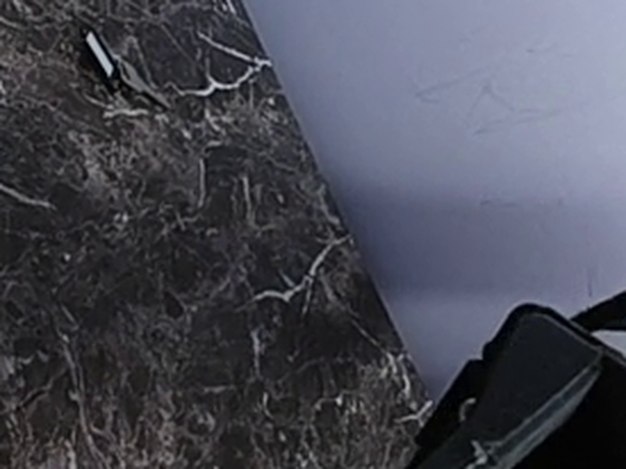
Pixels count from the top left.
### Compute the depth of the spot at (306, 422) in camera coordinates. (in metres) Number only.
0.509

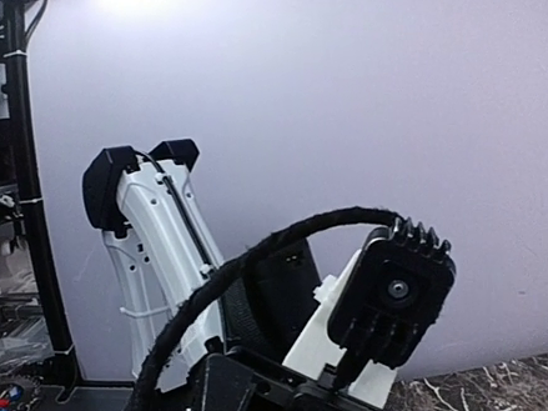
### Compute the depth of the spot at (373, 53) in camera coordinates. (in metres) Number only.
0.640

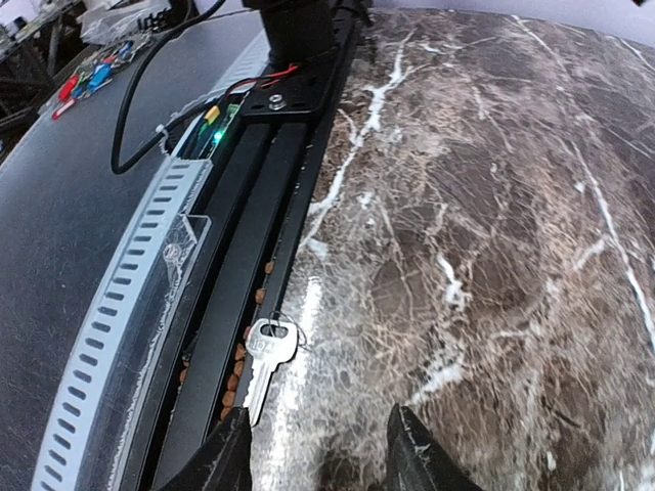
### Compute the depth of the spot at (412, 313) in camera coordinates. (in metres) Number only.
0.159

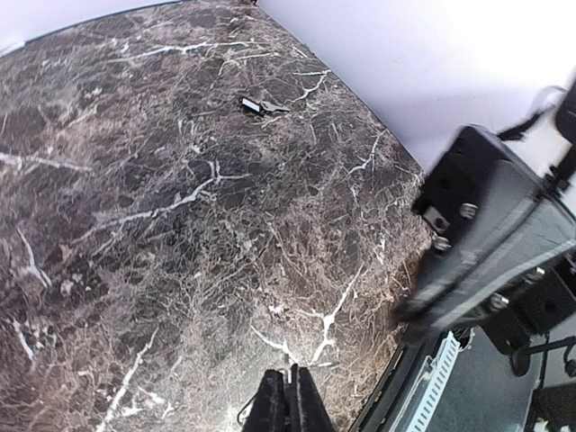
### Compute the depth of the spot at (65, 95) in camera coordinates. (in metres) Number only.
0.313

